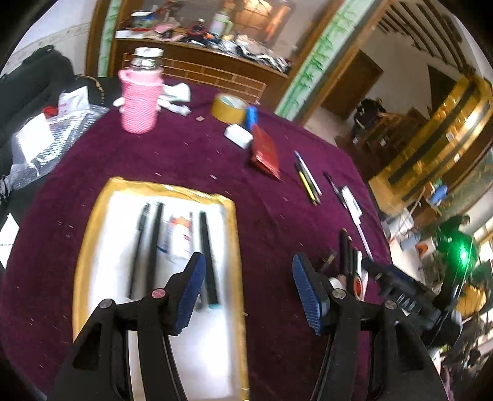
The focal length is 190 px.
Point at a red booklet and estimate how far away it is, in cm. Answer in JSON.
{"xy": [265, 151], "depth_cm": 41.9}
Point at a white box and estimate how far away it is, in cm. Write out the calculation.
Location: (239, 134)
Opposite edges: (226, 127), (250, 143)
Apparent size = √((250 − 226)² + (143 − 127)²) = 29 px
True size ≈ 6.9 cm
Depth = focal length × true size / apparent size = 190 × 6.9 / 29 = 45.2 cm
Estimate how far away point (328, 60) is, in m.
0.926
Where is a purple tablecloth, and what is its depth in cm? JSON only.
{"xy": [185, 154], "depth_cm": 36.1}
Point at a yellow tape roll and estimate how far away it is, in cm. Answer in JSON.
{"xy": [228, 108], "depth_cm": 46.1}
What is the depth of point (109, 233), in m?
0.209
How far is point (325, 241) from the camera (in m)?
0.385
